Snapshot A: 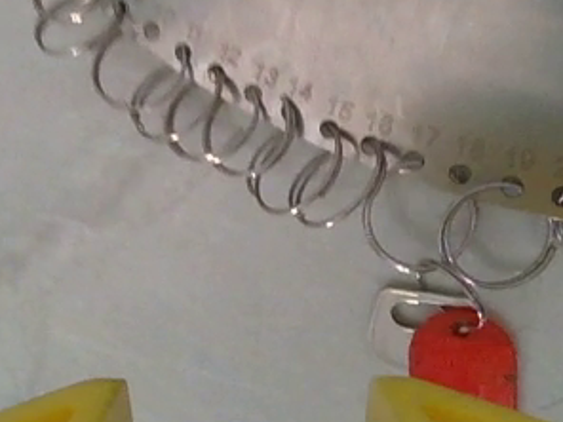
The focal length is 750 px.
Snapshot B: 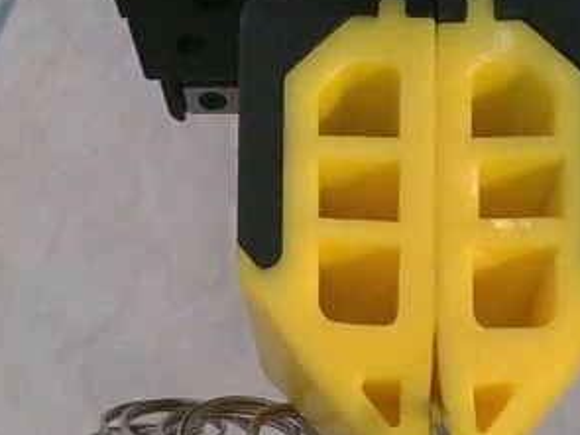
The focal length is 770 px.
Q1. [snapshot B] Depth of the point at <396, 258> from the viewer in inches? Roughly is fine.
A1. Somewhere near 4 inches.

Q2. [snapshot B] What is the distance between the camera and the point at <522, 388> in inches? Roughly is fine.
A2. 4 inches.

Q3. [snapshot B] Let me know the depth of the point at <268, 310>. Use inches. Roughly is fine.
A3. About 4 inches from the camera.

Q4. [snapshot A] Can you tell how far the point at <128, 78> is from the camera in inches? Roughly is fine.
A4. Its depth is about 7 inches.

